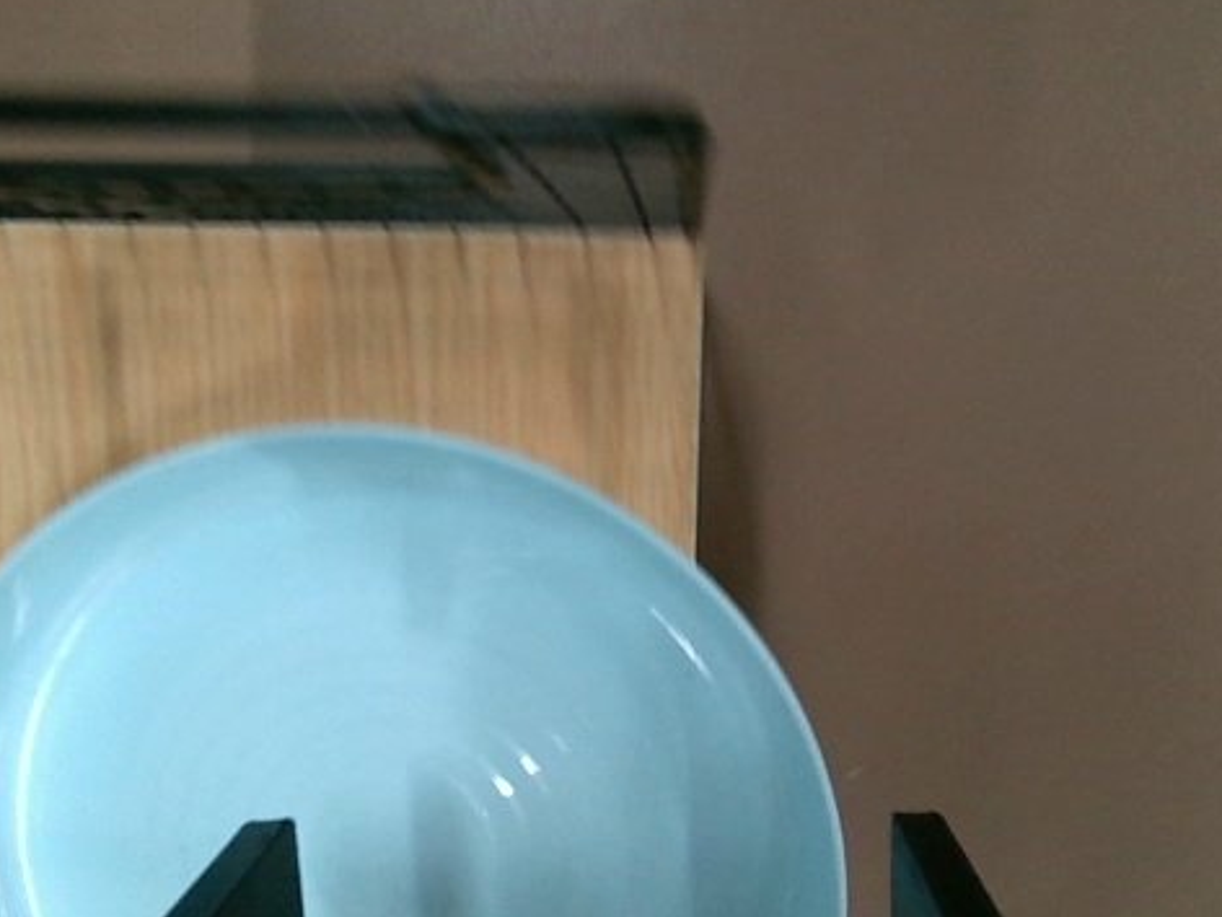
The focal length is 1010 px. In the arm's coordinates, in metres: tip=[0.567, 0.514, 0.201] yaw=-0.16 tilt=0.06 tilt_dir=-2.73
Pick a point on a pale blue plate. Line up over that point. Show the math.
Pale blue plate: pixel (387, 638)
Going straight down, the gripper lands at: (616, 737)
Gap right in the picture ≈ -0.047 m
Gap up in the picture ≈ 0.020 m
Picture right, in the arm's axes = (cos(yaw), sin(yaw)) = (cos(-0.16), sin(-0.16)) = (0.987, -0.159)
Picture up, in the arm's axes = (-sin(yaw), cos(yaw)) = (0.159, 0.987)
Move = gap right × picture right + gap up × picture up = -0.047 × (0.987, -0.159) + 0.020 × (0.159, 0.987) = (-0.043, 0.027) m
Goal = tip + move = (0.567, 0.514) + (-0.043, 0.027) = (0.524, 0.541) m
Length of the move = √((-0.043)² + 0.027²) = 0.051 m
Already lined up (within 0.02 m)? 0.051 ≥ 0.02, so no
